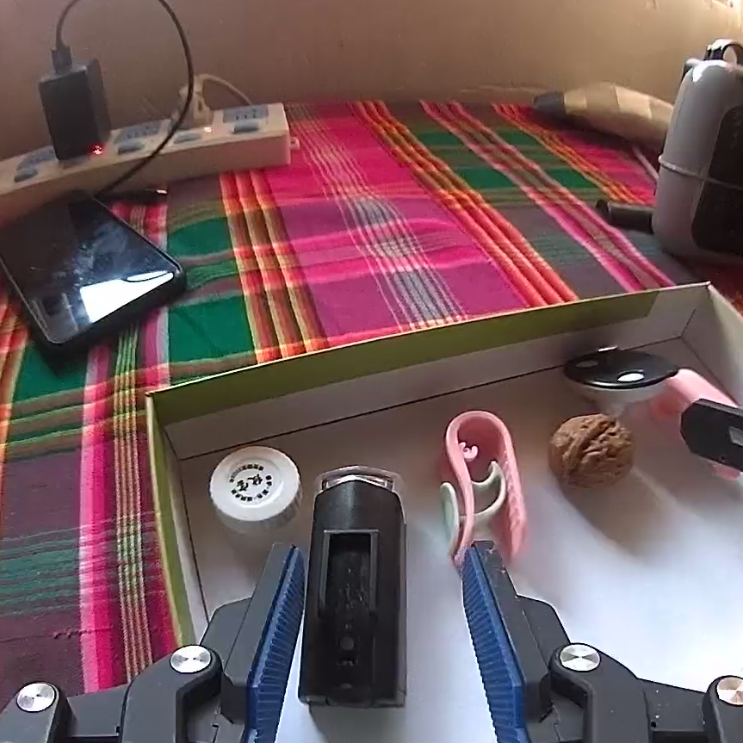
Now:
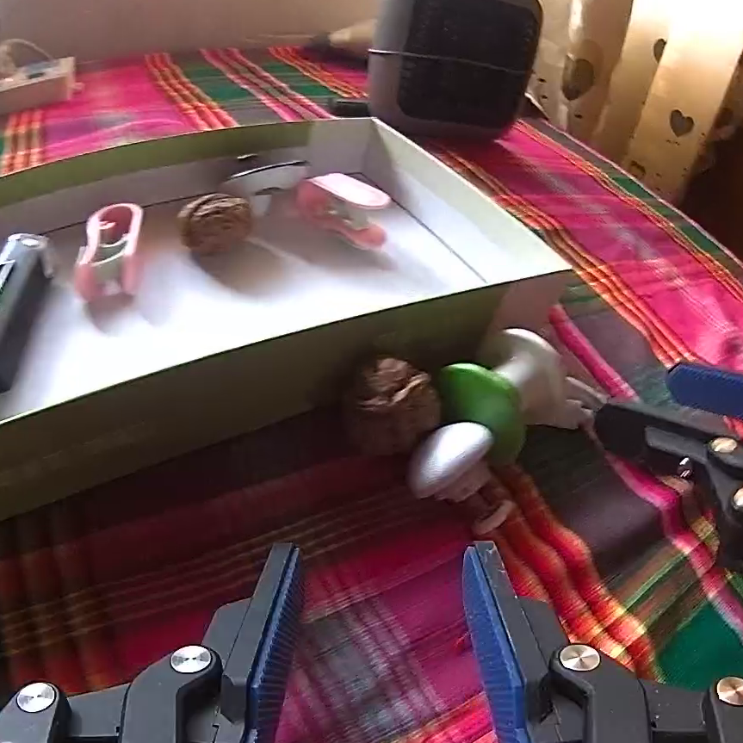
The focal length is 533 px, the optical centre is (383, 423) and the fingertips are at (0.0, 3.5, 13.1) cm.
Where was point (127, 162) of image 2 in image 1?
[461, 340]
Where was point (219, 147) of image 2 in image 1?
[565, 323]
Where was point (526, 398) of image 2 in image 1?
out of view
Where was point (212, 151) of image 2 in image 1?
[556, 328]
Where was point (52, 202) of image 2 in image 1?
[364, 385]
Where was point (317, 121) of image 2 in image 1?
[666, 293]
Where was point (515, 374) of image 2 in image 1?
out of view
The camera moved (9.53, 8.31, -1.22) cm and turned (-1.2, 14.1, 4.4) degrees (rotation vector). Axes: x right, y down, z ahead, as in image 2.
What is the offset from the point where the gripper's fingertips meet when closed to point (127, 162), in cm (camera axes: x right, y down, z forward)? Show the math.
In image 1: (461, 340)
Lens distortion: too large to triangulate
Depth by eye ~ 19.6 cm
Right of the camera ~ -11.3 cm
Down from the camera ~ -11.6 cm
Offset = (right, down, depth) - fingertips = (-11.3, -11.6, 19.6) - (0.0, 3.5, 13.1) = (-11.3, -15.1, 6.5) cm
Would closing now pinch that exact spot? no
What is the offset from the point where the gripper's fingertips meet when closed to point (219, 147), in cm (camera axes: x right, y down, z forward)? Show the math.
In image 1: (565, 323)
Lens distortion: too large to triangulate
Depth by eye ~ 21.7 cm
Right of the camera ~ -7.6 cm
Down from the camera ~ -12.9 cm
Offset = (right, down, depth) - fingertips = (-7.6, -12.9, 21.7) - (0.0, 3.5, 13.1) = (-7.6, -16.4, 8.6) cm
Would closing now pinch that exact spot? no
